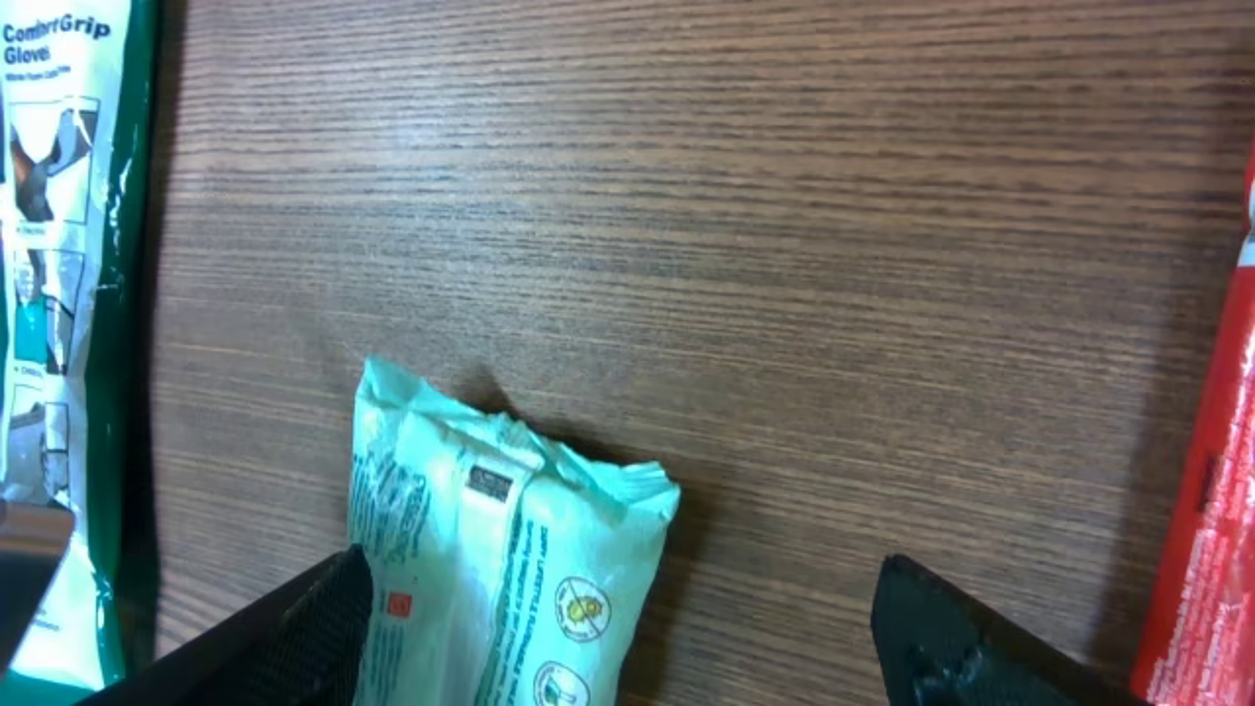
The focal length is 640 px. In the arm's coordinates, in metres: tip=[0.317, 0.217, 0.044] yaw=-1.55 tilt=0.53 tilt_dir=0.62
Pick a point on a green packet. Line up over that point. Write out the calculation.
Green packet: pixel (506, 530)
Where the gripper would land: (681, 519)
Gap right in the image ≈ -0.033 m
Gap up in the image ≈ -0.001 m
Image right, in the arm's axes = (cos(yaw), sin(yaw)) = (cos(-1.55), sin(-1.55)) = (0.021, -1.000)
Image up, in the arm's axes = (-sin(yaw), cos(yaw)) = (1.000, 0.021)
Move = gap right × image right + gap up × image up = -0.033 × (0.021, -1.000) + (-0.001) × (1.000, 0.021) = (-0.002, 0.033) m
New position = tip + move = (0.317, 0.217) + (-0.002, 0.033) = (0.315, 0.250) m
Distance to move = √((-0.002)² + 0.033²) = 0.033 m
Lined up already (within 0.02 m)? 0.033 ≥ 0.02, so no
